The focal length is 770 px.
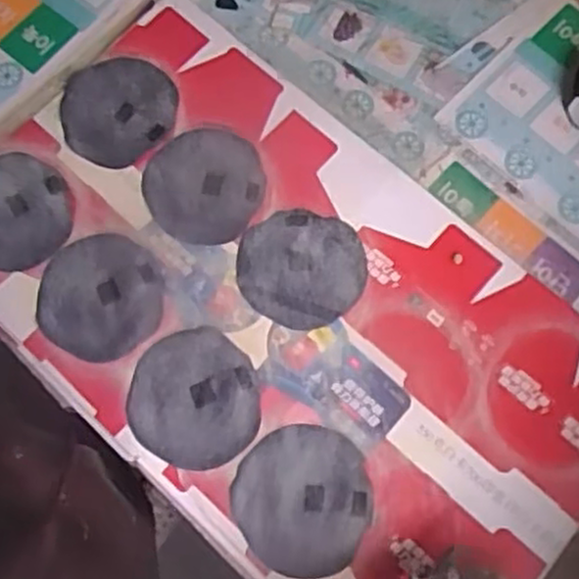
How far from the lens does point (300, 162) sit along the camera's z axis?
3.119 ft

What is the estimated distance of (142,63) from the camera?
993 millimetres

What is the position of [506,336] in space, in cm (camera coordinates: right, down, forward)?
(24.8, 5.3, 89.0)

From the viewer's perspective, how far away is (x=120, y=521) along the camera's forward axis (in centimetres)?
77.4

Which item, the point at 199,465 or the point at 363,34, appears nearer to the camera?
the point at 199,465

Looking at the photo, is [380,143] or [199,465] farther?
[380,143]

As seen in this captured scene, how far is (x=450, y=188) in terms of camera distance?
95.0cm

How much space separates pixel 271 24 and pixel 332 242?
328 mm

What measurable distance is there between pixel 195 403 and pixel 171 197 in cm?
25.7

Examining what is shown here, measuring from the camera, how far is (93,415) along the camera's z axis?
85.3 centimetres

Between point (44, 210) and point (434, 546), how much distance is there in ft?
1.924

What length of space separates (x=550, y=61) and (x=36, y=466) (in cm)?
80.5

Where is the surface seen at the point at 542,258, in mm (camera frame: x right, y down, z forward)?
(299, -38, 922)

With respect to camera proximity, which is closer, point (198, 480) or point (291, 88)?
point (198, 480)

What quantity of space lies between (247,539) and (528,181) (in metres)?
0.541

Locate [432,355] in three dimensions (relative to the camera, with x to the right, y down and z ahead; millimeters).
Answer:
(163, 74, 888)

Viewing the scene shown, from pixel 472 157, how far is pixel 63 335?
54.5 cm

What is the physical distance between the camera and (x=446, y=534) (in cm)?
83.7

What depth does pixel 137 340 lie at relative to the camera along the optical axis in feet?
2.864

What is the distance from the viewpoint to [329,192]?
3.082 ft

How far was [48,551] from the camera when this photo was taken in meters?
0.573
